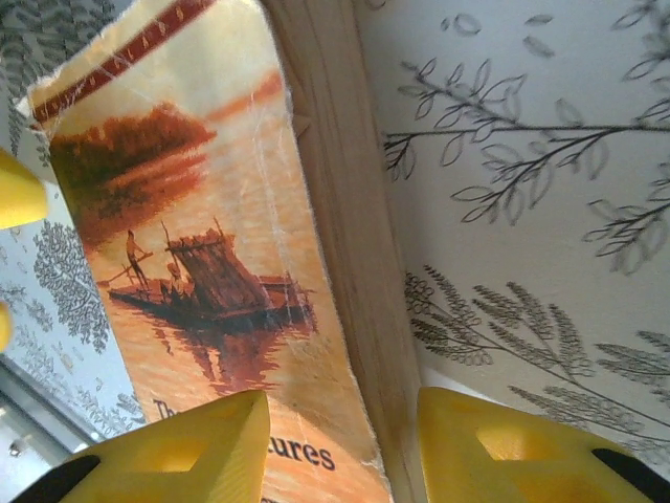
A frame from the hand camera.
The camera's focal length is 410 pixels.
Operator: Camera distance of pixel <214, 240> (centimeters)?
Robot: Roughly 9.4 centimeters.
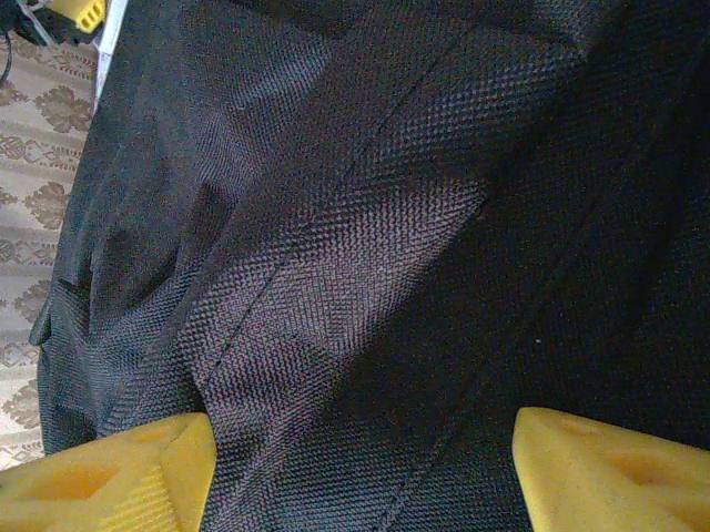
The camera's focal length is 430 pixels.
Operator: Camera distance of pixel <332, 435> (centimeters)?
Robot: Roughly 9.6 centimeters.
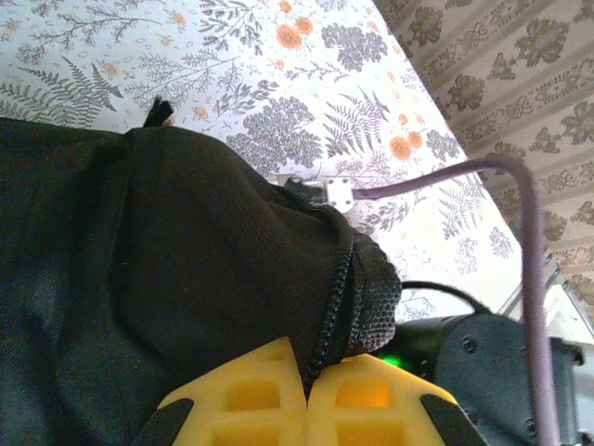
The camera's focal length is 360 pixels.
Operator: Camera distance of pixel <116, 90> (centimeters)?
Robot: Roughly 40.4 centimeters.
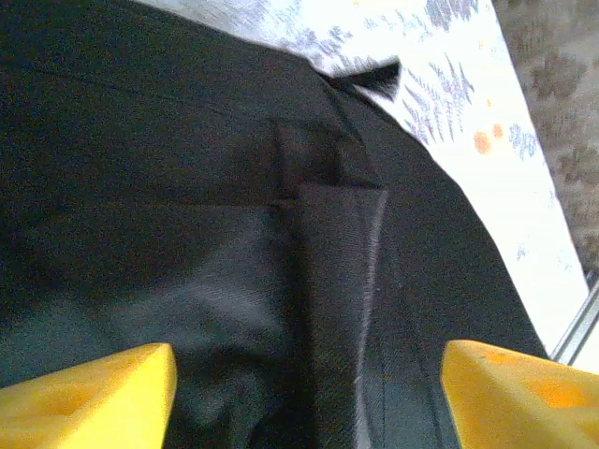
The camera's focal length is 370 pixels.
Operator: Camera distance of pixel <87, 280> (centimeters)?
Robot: Roughly 11.9 centimeters.
